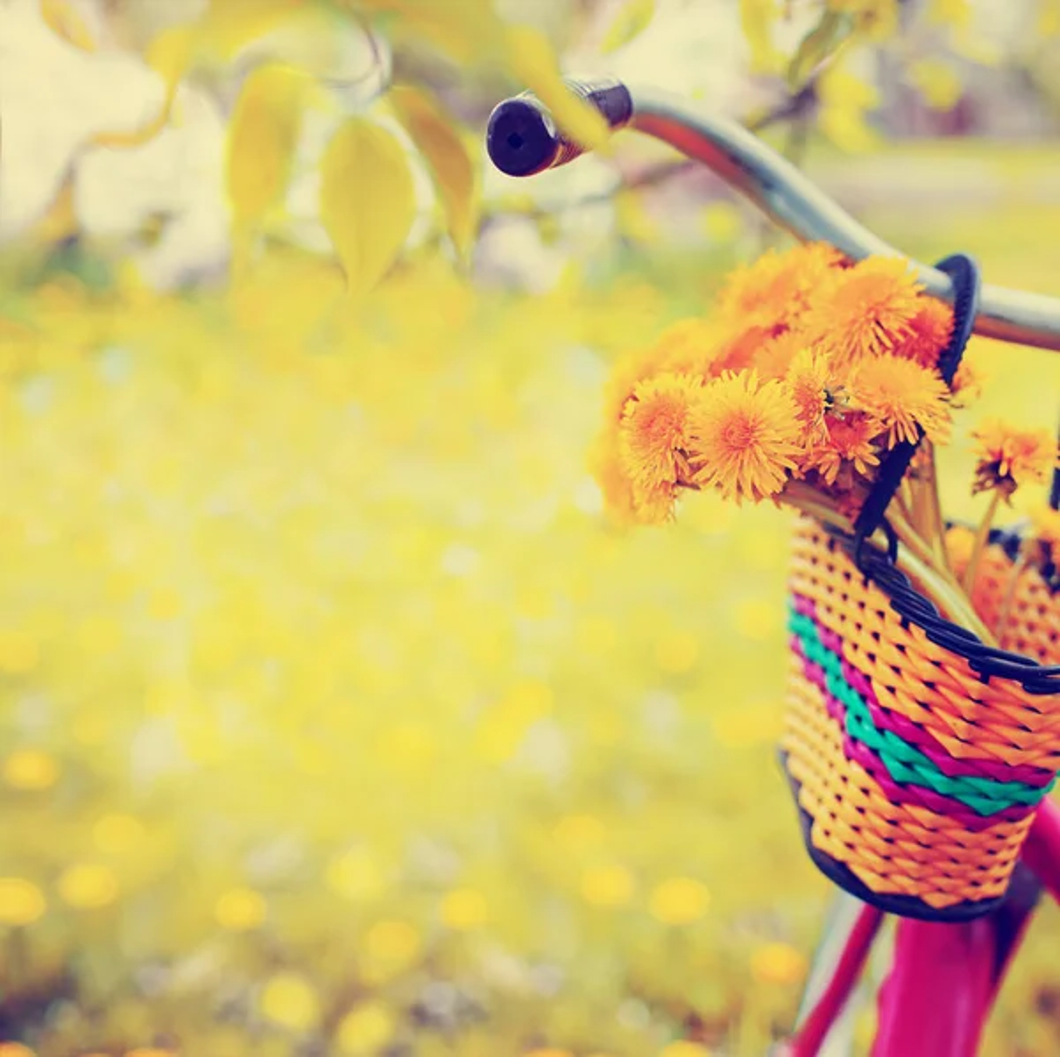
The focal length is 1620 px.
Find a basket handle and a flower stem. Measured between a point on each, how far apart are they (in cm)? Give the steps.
Basket handle: pixel (946, 366), depth ≈ 62.9 cm
Flower stem: pixel (981, 541), depth ≈ 68.2 cm
Gap across the image ≈ 7.4 cm
Depth gap = 68.2 − 62.9 = 5.3 cm
Total distance = √(gap across the image² + depth gap²) = √(7.4² + 5.3²) = 9.1 cm
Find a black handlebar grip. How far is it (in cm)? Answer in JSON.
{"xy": [539, 131], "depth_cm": 58.6}
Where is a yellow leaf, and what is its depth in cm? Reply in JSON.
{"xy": [366, 200], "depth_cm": 50.8}
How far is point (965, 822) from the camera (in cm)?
64.1
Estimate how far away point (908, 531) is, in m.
0.647
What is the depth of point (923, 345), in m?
0.629
